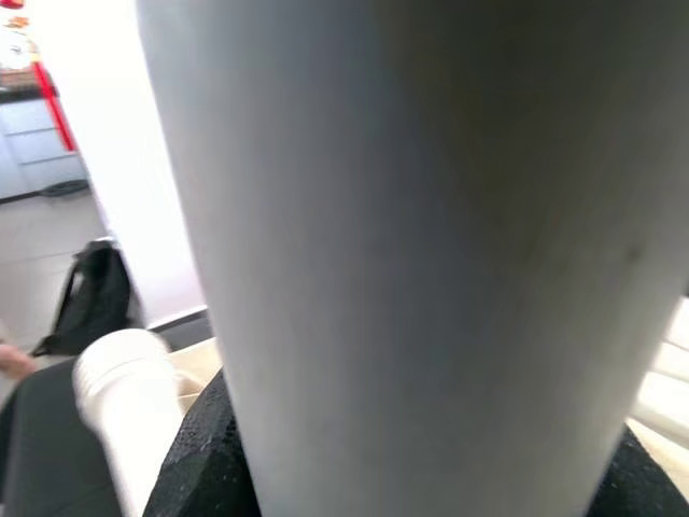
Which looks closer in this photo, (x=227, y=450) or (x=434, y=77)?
(x=434, y=77)

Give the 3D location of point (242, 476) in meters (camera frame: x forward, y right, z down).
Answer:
(0.063, -0.015, 0.032)

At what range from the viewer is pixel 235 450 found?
2.52 inches

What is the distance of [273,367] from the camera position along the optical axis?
0.191 feet

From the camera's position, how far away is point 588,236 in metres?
0.046

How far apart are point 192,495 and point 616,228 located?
2.43 inches

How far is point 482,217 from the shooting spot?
0.044 meters

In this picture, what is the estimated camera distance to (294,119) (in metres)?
0.044

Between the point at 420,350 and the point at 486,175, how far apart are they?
2.2 centimetres

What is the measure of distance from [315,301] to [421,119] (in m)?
0.023

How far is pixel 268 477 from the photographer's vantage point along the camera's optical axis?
0.064 meters

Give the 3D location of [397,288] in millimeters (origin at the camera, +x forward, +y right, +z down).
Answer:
(48, 6, 4)

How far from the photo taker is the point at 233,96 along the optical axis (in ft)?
0.152

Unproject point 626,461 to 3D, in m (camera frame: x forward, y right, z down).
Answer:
(0.065, 0.042, 0.031)

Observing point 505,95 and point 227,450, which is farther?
point 227,450

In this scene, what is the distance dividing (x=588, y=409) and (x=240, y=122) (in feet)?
0.187

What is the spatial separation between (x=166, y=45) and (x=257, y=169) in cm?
1.8

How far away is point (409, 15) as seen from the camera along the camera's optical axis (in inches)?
1.51

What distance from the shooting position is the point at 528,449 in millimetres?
58
